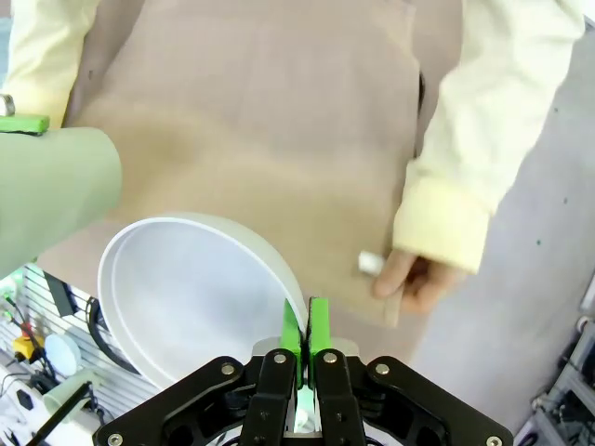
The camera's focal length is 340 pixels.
Relative to the camera, point <399, 160> sits at a depth of 15 inches.
Point <350, 51> is at a depth of 15 inches.
The distance between the camera and point <164, 76> comes out to 16 inches.
The distance between the lens and point <216, 39> is 15 inches.
From where the picture was taken, point <316, 209> is about 17 inches away.
Looking through the camera, point <327, 274> is about 17 inches away.
